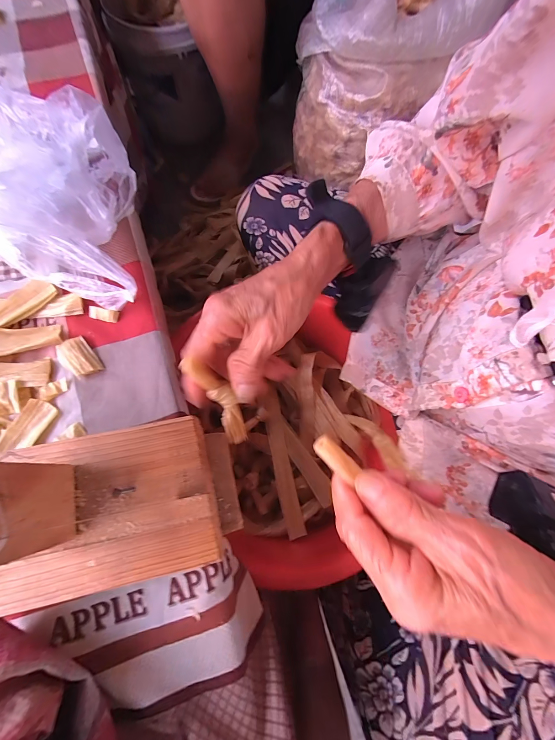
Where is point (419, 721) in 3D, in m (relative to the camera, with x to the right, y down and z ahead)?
(0.094, 0.235, 0.212)

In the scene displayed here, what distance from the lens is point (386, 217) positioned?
23.5 centimetres

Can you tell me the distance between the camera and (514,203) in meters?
0.226

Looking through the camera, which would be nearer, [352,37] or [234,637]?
[234,637]

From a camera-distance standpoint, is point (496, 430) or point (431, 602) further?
point (496, 430)

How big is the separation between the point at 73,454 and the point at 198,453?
79mm

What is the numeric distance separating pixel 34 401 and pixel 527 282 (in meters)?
0.360

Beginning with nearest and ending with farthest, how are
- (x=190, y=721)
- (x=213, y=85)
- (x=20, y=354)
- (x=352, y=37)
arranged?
(x=190, y=721), (x=20, y=354), (x=352, y=37), (x=213, y=85)

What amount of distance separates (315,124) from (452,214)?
18.59 inches

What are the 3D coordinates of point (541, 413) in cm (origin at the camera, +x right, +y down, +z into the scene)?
(18.8, 3.0, 21.9)

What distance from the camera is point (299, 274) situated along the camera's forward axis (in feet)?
0.659

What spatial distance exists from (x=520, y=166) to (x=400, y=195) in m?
0.073

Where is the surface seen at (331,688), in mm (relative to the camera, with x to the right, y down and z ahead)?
(49, 292, 287)

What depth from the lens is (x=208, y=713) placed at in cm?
18.5

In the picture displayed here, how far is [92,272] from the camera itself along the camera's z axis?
0.829 ft

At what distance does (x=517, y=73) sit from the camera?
155 millimetres

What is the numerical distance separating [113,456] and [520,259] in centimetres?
29.4

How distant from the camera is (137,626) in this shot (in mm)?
196

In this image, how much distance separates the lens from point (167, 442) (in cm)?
19.4

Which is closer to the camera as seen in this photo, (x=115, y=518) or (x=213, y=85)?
(x=115, y=518)

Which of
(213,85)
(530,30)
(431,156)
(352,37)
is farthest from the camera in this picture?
(213,85)

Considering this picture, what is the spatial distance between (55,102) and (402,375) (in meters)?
0.419

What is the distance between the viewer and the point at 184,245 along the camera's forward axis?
687 mm
